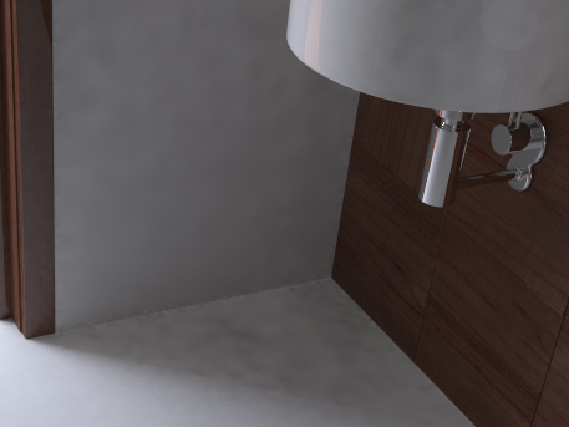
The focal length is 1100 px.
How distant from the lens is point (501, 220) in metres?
1.81

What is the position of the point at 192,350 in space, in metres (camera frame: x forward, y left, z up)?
(2.06, 0.17, -0.26)

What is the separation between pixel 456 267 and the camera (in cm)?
194

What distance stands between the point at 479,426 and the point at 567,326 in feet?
1.04

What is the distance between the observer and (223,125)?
2.02 meters

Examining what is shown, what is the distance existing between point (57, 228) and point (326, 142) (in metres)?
0.55

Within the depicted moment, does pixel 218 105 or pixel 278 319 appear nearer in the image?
pixel 218 105

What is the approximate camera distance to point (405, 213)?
205cm

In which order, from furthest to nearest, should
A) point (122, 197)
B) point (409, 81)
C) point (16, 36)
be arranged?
point (122, 197) > point (16, 36) > point (409, 81)

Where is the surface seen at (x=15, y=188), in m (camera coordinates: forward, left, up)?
(1.90, 0.47, 0.04)

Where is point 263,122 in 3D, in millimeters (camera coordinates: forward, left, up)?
(2059, 40, 167)

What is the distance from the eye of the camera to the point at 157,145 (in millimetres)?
1970

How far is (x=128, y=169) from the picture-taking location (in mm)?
1966

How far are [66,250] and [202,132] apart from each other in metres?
0.33

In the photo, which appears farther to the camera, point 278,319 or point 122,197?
point 278,319

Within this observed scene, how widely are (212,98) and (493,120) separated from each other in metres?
0.50

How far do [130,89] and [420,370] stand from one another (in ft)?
2.46

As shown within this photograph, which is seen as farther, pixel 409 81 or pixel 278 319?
pixel 278 319

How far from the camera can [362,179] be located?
2.17 m

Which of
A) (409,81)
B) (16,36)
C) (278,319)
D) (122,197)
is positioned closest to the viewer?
(409,81)

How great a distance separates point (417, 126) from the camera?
198 cm

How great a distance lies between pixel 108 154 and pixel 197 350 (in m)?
0.41

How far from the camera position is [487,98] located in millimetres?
1367
